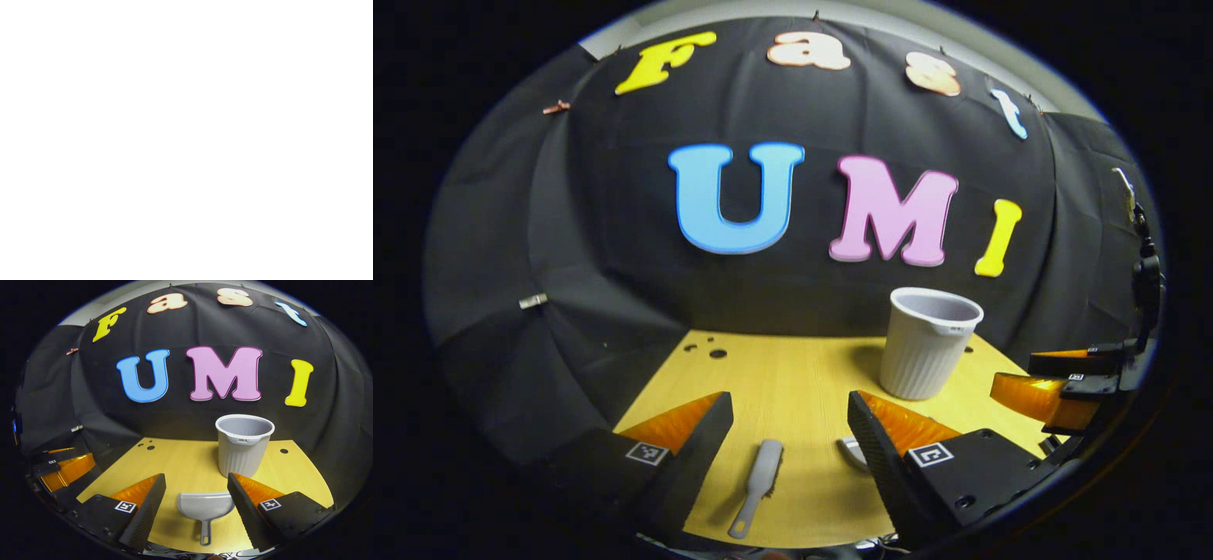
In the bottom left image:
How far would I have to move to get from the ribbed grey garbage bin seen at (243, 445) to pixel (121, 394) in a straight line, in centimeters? Roughly 75.0 centimeters in a straight line.
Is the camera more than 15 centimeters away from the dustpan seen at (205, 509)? yep
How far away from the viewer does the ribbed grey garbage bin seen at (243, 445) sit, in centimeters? It's 34.5 centimeters away.
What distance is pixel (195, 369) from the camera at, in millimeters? I'd estimate 544 millimeters.
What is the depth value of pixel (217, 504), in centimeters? Depth: 31.8 centimeters.
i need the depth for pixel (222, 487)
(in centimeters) The camera is 39.3 centimeters from pixel (222, 487).
